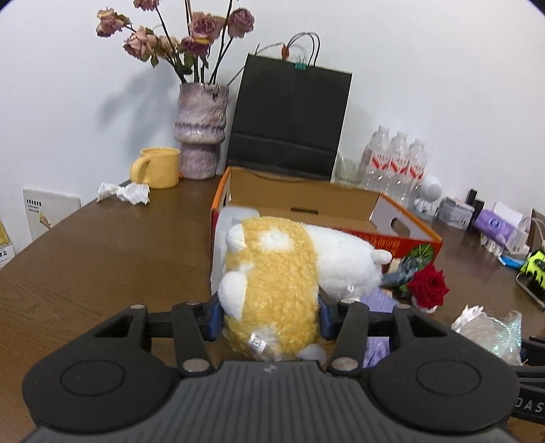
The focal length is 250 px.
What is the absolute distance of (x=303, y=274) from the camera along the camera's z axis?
0.13m

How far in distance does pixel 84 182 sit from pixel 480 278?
3.859 feet

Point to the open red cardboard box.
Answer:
(402,235)

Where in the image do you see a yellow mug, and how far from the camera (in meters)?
(158, 167), 0.491 meters

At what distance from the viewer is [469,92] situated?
1.835 feet

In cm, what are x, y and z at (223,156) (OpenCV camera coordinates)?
(-13.2, -19.9, 67.1)

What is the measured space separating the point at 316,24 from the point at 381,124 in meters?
0.34

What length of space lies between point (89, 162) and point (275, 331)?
900 mm

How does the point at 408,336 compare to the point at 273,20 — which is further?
the point at 273,20

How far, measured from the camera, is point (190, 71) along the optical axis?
49.0 centimetres

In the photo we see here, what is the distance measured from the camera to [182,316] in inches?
3.52

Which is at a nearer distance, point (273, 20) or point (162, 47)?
point (162, 47)

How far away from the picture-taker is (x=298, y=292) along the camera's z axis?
121 mm

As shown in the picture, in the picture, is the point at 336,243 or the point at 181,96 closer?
the point at 336,243

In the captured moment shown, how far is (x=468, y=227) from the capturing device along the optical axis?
67.6 centimetres

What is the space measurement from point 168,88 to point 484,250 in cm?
102.5

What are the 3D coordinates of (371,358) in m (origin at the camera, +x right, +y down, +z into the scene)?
(0.080, 0.104, 0.174)

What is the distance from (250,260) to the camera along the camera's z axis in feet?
0.45

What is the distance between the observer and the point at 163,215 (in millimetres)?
404
